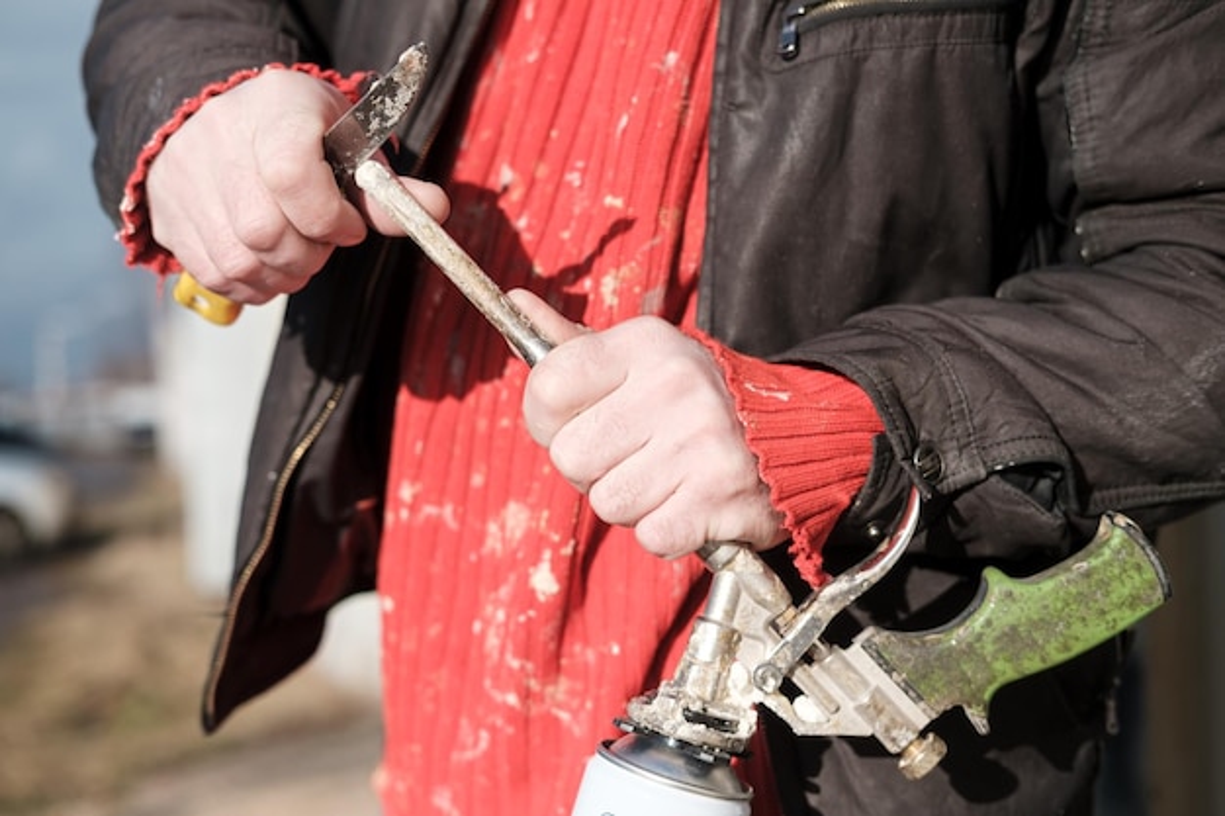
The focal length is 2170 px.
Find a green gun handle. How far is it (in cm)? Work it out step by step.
Position in the image: (1028, 623)
Edges: (907, 681), (1157, 560)
Span in the image = sqrt((1157 - 907)^2 + (681 - 560)^2) = 278 px
Physical span: about 11.0 cm
Depth = focal length * physical span / span in the image = 2170 * 11.0 / 278 = 85.9 cm
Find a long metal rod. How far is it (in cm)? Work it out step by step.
Position in the image: (453, 261)
Edges: (361, 165), (543, 359)
Span in the image = sqrt((543 - 361)^2 + (359 - 165)^2) = 266 px
Physical span: about 10.1 cm
Depth = focal length * physical span / span in the image = 2170 * 10.1 / 266 = 82.4 cm
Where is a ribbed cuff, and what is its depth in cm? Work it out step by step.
Position in the image: (803, 443)
Edges: (771, 362), (826, 576)
Span in the image = sqrt((826 - 771)^2 + (576 - 362)^2) = 221 px
Physical span: about 8.5 cm
Depth = focal length * physical span / span in the image = 2170 * 8.5 / 221 = 83.5 cm
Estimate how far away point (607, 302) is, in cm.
94.5
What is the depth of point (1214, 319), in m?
0.87
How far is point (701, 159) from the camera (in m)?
0.95
